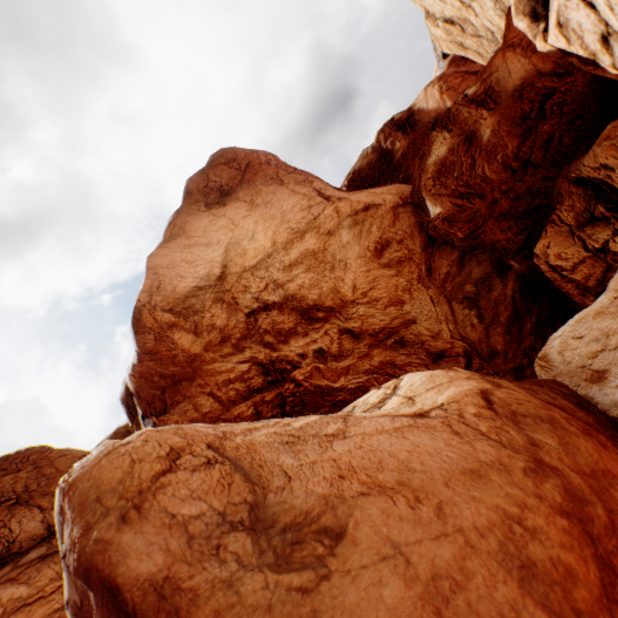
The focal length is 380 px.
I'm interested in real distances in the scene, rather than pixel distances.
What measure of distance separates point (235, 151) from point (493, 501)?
85.7 ft

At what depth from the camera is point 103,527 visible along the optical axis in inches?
184

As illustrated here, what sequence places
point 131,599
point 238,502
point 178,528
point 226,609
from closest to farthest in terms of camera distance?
point 226,609
point 131,599
point 178,528
point 238,502

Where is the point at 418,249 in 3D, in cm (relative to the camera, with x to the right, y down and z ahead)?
(542, -298, 1819)

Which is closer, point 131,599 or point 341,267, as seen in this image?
point 131,599

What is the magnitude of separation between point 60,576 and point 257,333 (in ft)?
36.1

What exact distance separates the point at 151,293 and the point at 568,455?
17190 mm

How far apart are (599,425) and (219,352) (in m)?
15.7

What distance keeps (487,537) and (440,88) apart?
35304 millimetres

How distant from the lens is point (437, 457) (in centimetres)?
496

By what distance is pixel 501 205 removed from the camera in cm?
1635

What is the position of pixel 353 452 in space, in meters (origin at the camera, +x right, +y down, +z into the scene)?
(0.65, 2.05, 5.40)

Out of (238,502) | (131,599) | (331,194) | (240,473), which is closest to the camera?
(131,599)

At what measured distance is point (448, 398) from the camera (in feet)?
22.3

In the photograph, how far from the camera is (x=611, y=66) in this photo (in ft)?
23.2

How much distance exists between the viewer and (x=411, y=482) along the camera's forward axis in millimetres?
4672

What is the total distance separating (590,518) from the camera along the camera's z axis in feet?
13.4

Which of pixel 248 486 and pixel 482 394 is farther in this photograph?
pixel 482 394

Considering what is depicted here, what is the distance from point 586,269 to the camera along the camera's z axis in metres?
12.5

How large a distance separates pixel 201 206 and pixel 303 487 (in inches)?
776

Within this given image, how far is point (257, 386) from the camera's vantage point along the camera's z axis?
20.1m

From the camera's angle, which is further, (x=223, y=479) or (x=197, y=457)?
(x=197, y=457)

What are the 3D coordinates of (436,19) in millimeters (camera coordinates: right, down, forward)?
(7211, -16335, 20313)
